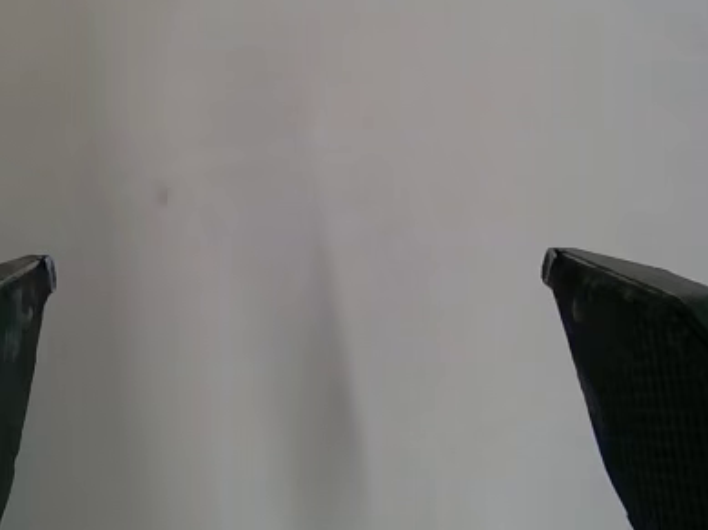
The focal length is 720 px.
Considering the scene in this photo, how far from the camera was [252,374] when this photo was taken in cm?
17.5

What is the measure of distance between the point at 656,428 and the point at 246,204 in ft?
0.40

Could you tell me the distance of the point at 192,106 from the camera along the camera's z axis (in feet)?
0.59

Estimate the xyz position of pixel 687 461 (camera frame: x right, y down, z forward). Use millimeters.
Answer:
(32, 19, 75)

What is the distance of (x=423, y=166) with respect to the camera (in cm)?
19.9

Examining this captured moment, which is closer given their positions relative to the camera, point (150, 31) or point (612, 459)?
point (612, 459)

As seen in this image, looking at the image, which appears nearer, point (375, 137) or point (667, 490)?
point (667, 490)

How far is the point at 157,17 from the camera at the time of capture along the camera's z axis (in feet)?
0.59

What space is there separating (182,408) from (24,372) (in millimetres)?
83

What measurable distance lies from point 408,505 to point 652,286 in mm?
113

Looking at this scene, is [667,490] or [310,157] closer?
[667,490]

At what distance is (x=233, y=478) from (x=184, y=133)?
3.33 inches

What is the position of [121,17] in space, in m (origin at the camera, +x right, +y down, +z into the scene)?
(-0.060, -0.064, 0.177)

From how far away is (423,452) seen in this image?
182 mm

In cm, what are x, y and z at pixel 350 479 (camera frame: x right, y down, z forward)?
(-0.1, 5.1, 17.7)

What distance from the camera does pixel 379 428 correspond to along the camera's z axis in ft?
0.59

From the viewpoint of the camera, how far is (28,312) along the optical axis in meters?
0.09

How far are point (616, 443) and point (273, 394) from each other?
0.10m

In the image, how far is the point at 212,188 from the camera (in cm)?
17.8

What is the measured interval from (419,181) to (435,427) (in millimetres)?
64

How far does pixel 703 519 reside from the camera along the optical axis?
0.07 metres
